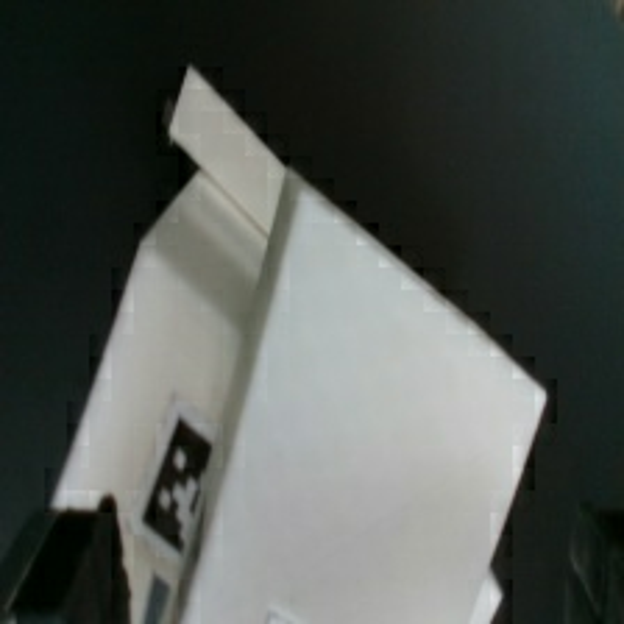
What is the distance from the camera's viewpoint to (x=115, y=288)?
0.787 feet

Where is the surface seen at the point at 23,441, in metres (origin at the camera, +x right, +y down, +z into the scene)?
(-0.162, 0.042, 0.244)

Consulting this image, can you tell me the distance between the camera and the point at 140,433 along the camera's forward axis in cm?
11.4

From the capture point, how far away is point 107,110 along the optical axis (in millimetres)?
228

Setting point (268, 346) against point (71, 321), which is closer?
point (268, 346)

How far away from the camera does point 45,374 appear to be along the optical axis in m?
0.241

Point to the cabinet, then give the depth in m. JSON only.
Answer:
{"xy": [363, 391], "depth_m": 0.086}

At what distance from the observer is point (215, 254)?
0.467 ft

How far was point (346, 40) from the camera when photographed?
0.785 feet

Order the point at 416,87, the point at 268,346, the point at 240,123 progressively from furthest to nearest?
the point at 416,87, the point at 240,123, the point at 268,346

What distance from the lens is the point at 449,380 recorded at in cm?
8.9

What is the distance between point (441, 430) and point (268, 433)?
0.035 m

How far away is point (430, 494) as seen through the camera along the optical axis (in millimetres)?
92

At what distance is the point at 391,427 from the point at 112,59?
200mm

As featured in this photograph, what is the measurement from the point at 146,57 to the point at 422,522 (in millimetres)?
200

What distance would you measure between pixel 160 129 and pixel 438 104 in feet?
0.504

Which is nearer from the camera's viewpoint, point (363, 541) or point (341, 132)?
point (363, 541)

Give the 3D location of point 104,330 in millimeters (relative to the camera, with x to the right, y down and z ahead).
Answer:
(-116, 7, 242)
